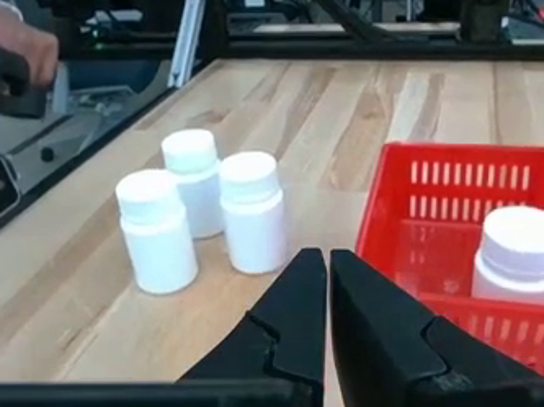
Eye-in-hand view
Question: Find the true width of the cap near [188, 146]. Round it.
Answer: 4 centimeters

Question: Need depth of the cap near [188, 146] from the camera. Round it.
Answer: 36 centimeters

